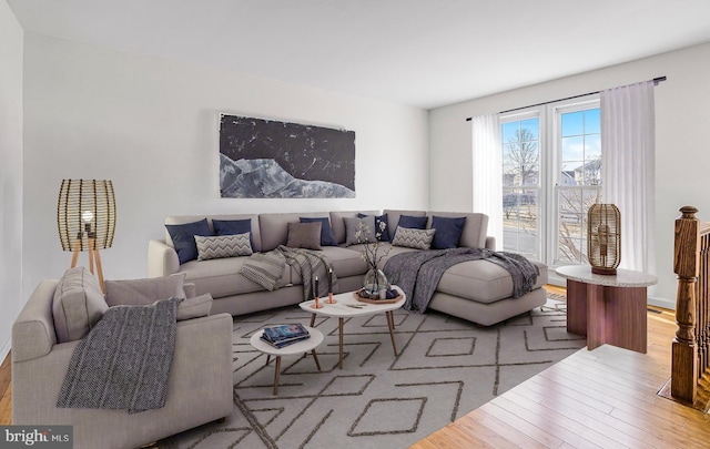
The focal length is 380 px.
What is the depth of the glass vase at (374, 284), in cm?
288.7
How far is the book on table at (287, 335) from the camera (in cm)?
224.0
